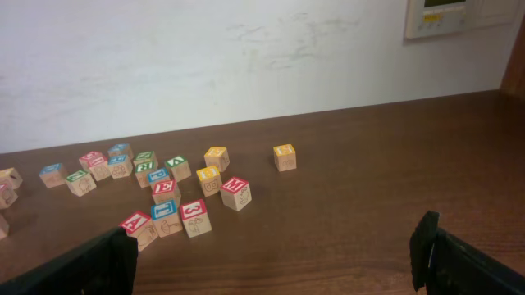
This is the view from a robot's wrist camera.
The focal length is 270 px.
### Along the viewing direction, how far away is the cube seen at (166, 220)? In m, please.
Around 0.329 metres.

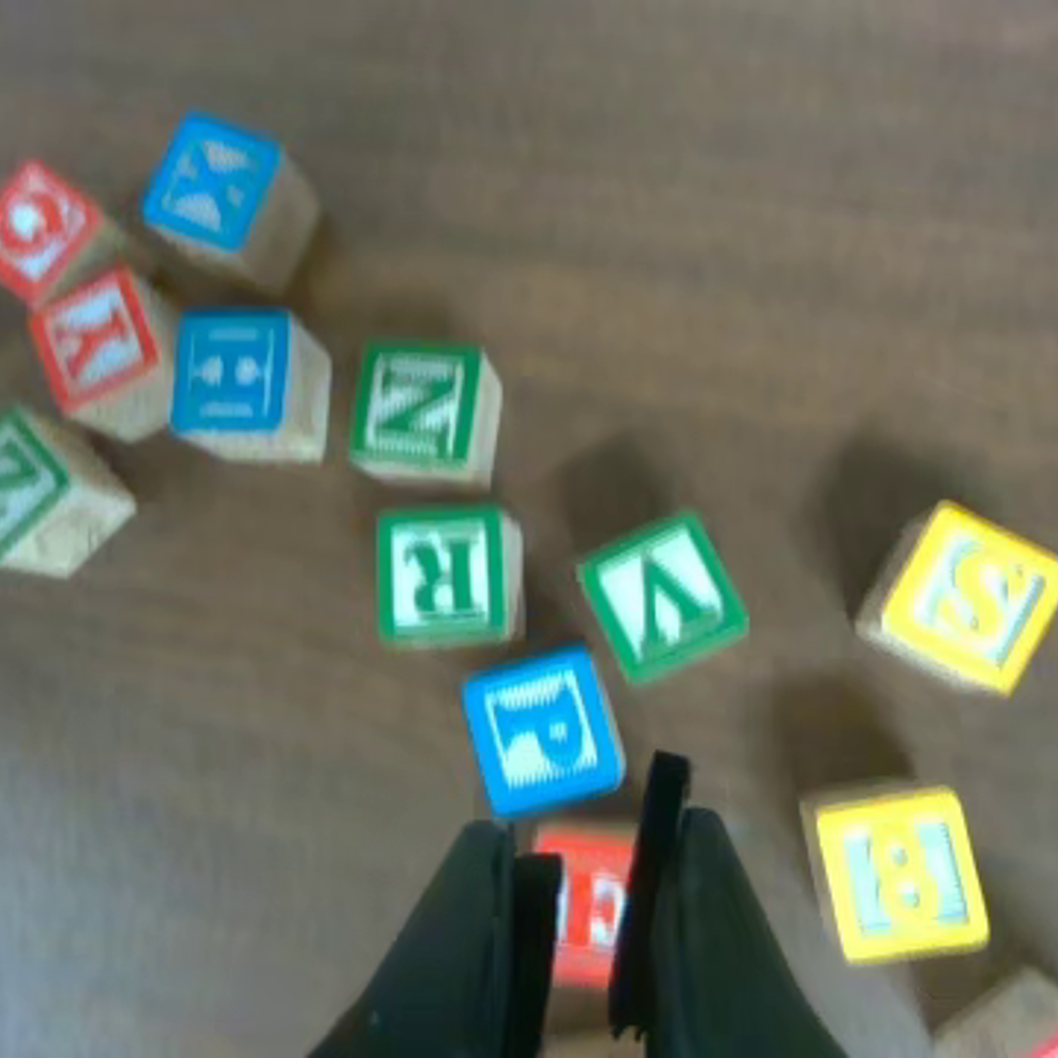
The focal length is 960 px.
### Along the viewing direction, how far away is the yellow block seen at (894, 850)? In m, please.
Around 0.202 metres.

